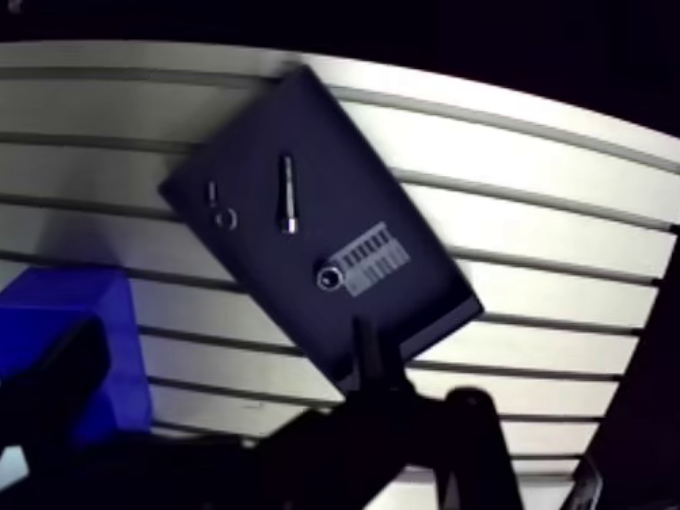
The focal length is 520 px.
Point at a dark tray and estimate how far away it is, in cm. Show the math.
Location: (417, 303)
Edges: (230, 125), (415, 354)
Size in the image = √((415 - 230)² + (354 - 125)²) = 294 px
Physical size ≈ 20.6 cm
Depth = focal length × physical size / size in the image = 520 × 20.6 / 294 = 36.4 cm
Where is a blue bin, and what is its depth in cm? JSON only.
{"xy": [53, 296], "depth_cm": 32.7}
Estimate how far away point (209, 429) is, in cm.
44.3
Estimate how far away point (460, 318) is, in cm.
36.2
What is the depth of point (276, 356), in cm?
41.0
